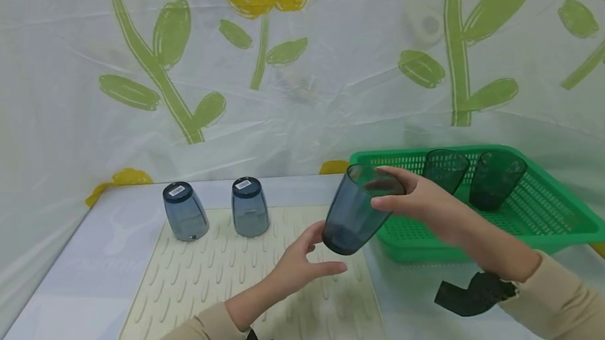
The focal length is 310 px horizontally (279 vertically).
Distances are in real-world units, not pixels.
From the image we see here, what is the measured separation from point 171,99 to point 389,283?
570mm

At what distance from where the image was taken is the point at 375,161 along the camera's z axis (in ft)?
2.36

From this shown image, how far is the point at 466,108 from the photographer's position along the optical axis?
0.72 m

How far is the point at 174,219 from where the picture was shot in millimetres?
584

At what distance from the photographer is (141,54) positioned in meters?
0.56

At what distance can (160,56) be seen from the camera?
566 millimetres

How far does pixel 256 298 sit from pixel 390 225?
0.815ft

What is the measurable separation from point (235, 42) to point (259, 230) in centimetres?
41.5

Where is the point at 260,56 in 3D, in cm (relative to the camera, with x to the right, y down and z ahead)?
(-8.3, -25.2, 59.7)

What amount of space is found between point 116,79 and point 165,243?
0.38 metres

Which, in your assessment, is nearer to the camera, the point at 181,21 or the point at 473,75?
the point at 181,21

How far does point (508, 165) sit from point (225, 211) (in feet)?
1.91

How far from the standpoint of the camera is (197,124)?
677 mm

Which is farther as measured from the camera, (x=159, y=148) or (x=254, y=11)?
(x=159, y=148)

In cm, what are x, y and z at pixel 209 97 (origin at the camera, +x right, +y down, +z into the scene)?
(-19.9, -17.4, 64.0)

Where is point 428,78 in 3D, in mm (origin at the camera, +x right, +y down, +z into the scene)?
(268, -218, 679)

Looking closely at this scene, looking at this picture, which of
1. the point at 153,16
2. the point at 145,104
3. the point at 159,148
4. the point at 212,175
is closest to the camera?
the point at 153,16

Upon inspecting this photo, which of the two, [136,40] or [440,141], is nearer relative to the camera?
[136,40]

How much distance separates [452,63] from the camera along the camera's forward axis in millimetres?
661

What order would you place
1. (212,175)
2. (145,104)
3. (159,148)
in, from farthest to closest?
1. (212,175)
2. (159,148)
3. (145,104)

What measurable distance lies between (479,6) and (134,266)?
0.84m

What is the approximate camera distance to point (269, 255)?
1.972 feet

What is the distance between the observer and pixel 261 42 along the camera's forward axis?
580mm
